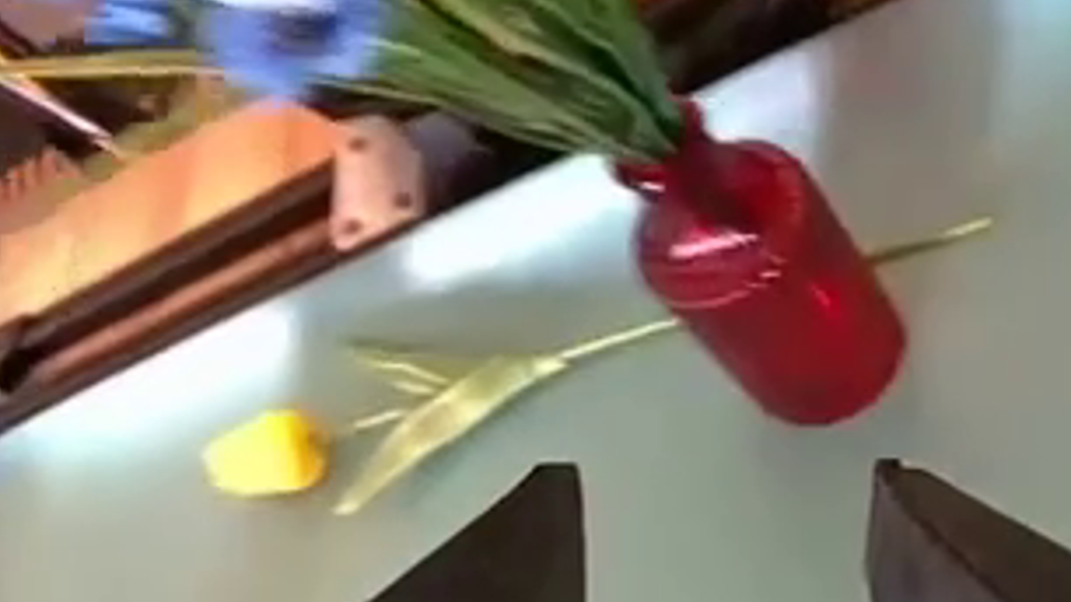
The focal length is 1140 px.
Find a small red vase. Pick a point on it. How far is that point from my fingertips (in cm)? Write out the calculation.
Where the fingertips would meet: pixel (731, 513), depth ≈ 11.0 cm
Small red vase: pixel (750, 264), depth ≈ 31.5 cm
Ahead = object depth - fingertip depth = 31.5 - 11.0 = 20.5 cm
Right of the fingertips ≈ 2.4 cm
Down from the fingertips ≈ -3.3 cm
Total distance = √(ahead² + right² + down²) = √(20.5² + 2.4² + (-3.3)²) = 20.9 cm
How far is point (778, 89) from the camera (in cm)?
43.6
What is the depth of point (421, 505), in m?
0.448
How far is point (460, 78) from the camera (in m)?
0.245
